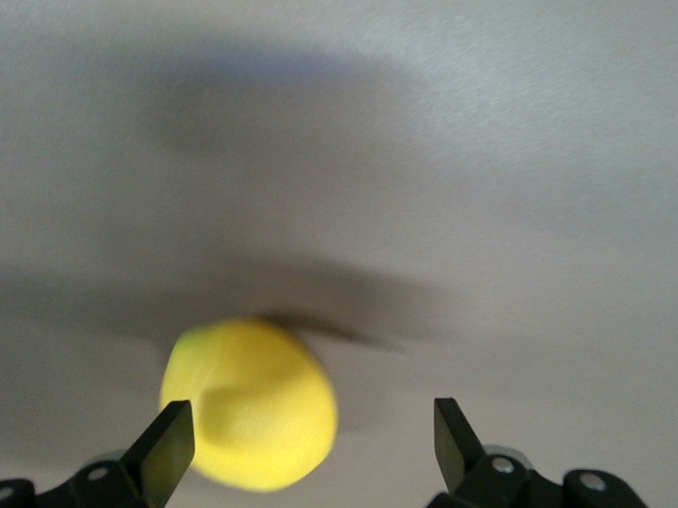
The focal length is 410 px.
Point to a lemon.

column 249, row 419

